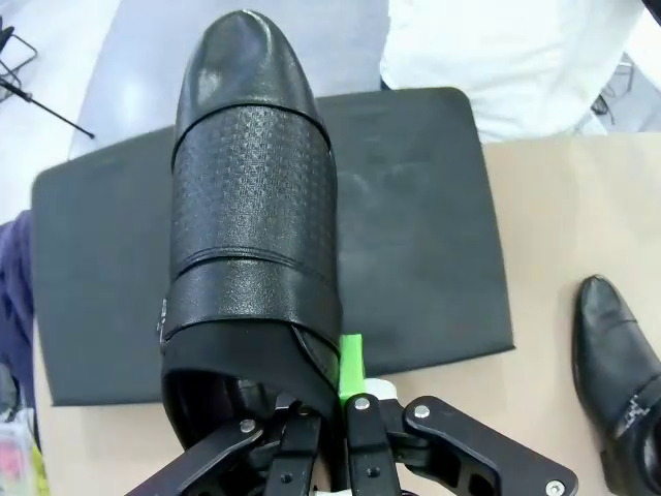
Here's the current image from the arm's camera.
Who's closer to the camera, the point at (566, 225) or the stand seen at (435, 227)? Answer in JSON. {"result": "stand seen at (435, 227)"}
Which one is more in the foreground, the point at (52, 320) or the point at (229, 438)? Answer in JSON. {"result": "point at (229, 438)"}
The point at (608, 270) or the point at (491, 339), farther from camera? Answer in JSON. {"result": "point at (608, 270)"}
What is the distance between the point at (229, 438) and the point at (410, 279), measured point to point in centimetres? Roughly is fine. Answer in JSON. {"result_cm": 23}
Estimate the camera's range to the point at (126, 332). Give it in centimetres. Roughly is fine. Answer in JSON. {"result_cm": 30}
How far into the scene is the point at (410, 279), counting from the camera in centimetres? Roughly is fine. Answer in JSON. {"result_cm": 30}
